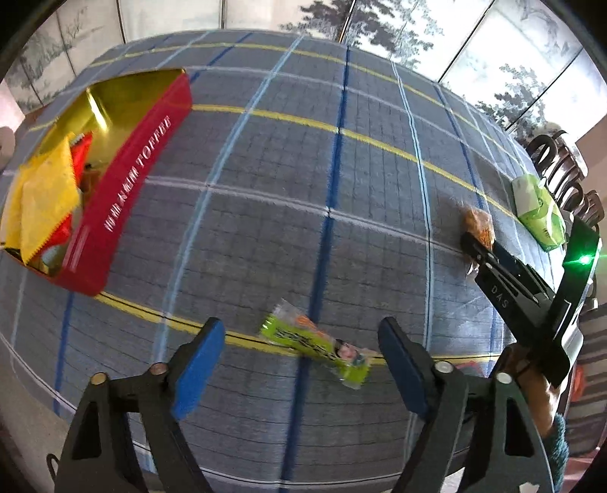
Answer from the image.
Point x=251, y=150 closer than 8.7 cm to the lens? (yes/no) no
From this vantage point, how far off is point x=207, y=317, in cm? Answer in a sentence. Point x=207, y=317 is at a depth of 14.7 cm.
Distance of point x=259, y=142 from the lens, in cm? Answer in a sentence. Seen from the camera, point x=259, y=142 lies at a depth of 20.1 cm.
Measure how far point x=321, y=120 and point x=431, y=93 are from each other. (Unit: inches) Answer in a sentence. The Euclidean distance from point x=321, y=120 to point x=431, y=93 measures 12.7 in.
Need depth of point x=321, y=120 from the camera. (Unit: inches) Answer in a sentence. Point x=321, y=120 lies at roughly 9.0 in from the camera.
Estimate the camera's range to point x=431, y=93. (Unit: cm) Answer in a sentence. Point x=431, y=93 appears at a camera distance of 33.5 cm.
